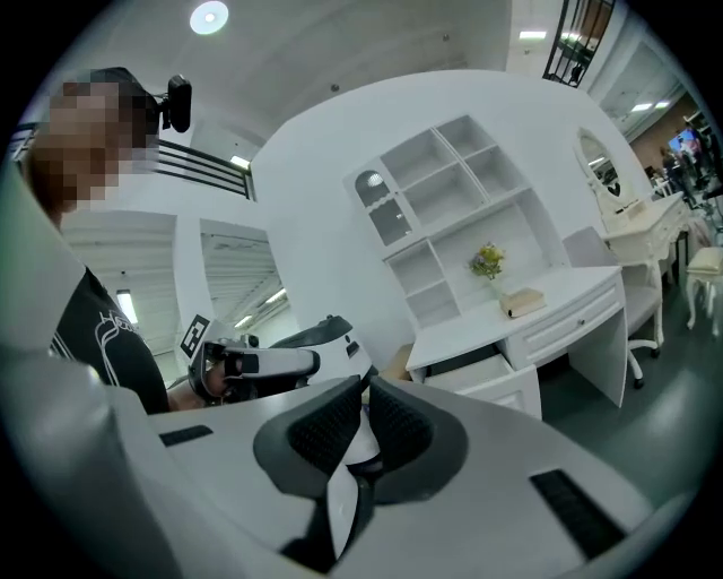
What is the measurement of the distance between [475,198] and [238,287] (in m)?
4.420

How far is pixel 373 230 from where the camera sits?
42.83 inches

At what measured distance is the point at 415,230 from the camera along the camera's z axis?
98.6cm

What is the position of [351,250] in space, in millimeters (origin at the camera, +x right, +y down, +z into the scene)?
(-87, -357, 1474)

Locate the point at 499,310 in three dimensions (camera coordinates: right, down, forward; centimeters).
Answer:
(73.4, 10.2, 76.4)

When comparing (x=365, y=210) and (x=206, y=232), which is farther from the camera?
(x=206, y=232)

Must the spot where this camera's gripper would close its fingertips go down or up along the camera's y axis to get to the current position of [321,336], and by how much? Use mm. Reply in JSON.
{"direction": "down", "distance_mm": 219}

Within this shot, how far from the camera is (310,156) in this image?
162.8 centimetres

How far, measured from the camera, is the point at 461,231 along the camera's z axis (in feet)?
3.649

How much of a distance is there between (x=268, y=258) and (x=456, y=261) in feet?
10.225

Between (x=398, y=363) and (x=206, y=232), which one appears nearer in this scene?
(x=398, y=363)

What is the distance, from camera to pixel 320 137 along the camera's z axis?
61.81 inches

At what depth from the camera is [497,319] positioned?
0.680 meters

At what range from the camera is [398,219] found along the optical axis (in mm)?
1030

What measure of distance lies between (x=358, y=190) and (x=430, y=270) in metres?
0.786

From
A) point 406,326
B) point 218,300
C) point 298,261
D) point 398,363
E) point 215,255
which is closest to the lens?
point 398,363

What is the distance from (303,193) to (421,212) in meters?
1.279

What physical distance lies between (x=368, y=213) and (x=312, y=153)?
1.331m

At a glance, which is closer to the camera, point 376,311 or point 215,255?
point 376,311

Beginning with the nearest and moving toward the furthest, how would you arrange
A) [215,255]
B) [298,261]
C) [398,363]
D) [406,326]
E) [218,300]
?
1. [398,363]
2. [406,326]
3. [298,261]
4. [215,255]
5. [218,300]

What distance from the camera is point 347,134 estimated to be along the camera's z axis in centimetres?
143.4

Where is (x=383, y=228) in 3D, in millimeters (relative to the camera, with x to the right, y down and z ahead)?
(141, -405, 1071)

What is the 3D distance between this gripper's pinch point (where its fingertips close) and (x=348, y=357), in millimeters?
976

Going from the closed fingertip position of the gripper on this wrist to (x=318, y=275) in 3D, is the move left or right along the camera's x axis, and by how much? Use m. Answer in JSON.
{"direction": "left", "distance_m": 0.423}

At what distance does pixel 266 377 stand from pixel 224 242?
2.760 meters

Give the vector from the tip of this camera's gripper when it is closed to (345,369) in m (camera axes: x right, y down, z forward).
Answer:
(-0.091, 0.405, 0.846)

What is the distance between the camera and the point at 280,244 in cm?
184.4
